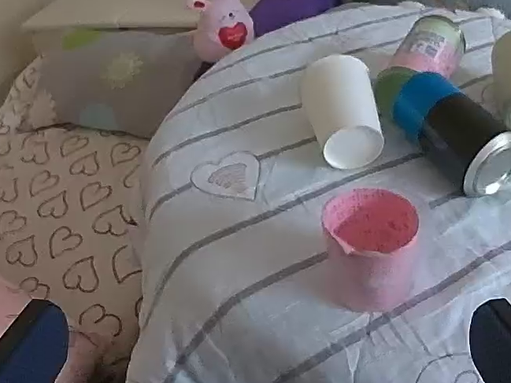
### Which way, left or right, is the wrong direction to pan the camera to centre the pink cup at (370, 226)?
left

### Dragging the white paper cup at (339, 105) to the right in the image: away from the centre or toward the centre?
away from the centre

### Which vertical rule-of-thirds line is the pink cup at (370, 226) nearer to: right or left?
right

### If the image were displayed upside down on a monitor, which of the white paper cup at (339, 105) or the pink cup at (370, 226) would a viewer see further up the screen?
the pink cup

